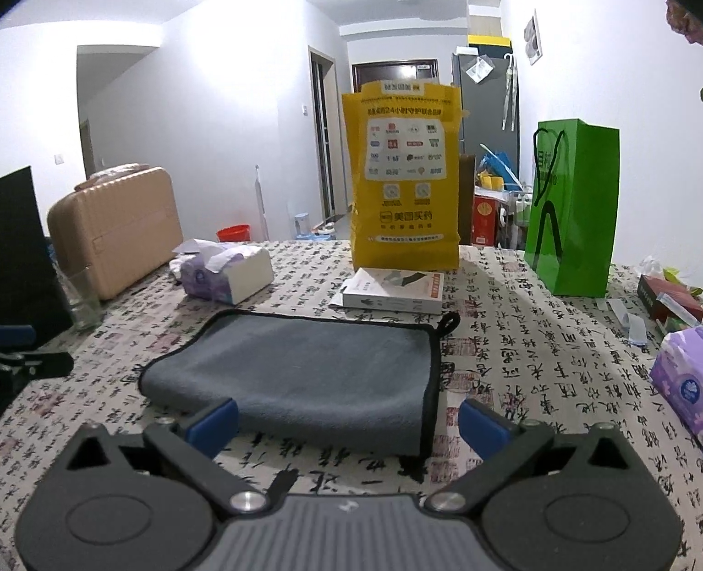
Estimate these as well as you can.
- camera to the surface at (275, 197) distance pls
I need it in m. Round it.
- 2.9m.
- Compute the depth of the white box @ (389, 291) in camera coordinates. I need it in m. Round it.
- 0.4m.
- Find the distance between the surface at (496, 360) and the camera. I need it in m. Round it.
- 0.3m.
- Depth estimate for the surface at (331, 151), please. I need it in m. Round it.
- 3.9m.
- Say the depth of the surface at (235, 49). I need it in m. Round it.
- 2.4m.
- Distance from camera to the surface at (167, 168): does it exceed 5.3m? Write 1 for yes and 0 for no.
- 0
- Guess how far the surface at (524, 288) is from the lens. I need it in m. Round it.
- 0.5m.
